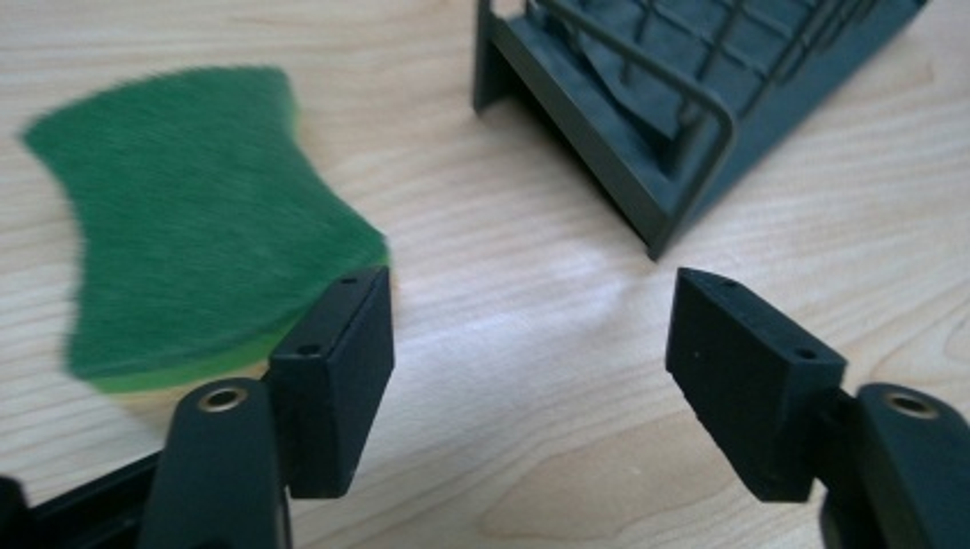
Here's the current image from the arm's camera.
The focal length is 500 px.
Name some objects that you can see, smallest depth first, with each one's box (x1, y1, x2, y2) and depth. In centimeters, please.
green sponge: [23, 66, 387, 391]; 12.6 cm
dark metal wire rack: [474, 0, 924, 258]; 16.8 cm

